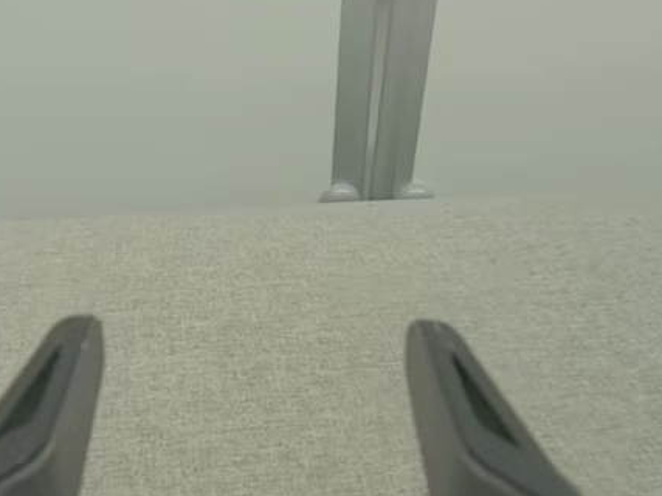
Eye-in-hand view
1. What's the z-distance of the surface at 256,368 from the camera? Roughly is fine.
27 centimeters, roughly.
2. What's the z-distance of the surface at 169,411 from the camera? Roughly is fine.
25 centimeters, roughly.
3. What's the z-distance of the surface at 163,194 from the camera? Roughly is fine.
70 centimeters, roughly.
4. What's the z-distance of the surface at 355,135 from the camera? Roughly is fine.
71 centimeters, roughly.
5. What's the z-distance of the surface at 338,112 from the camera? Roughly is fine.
70 centimeters, roughly.
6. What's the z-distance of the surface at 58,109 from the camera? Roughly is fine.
64 centimeters, roughly.
